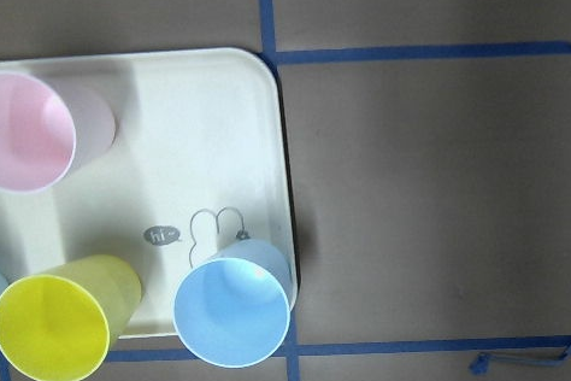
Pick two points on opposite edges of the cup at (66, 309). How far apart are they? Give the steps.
Real span: about 7.5 cm
Opposite edges: (53, 268), (89, 374)
Apparent span = sqrt((89 - 53)^2 + (374 - 268)^2) = 112 px
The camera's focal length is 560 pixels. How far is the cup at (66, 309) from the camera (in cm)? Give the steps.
Depth = focal length * real span / apparent span = 560 * 7.5 / 112 = 37.5 cm
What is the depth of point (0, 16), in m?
0.41
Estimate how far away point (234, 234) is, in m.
0.44
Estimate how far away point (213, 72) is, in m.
0.41
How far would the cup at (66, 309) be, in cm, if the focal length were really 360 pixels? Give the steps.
Depth = focal length * real span / apparent span = 360 * 7.5 / 112 = 24.1 cm
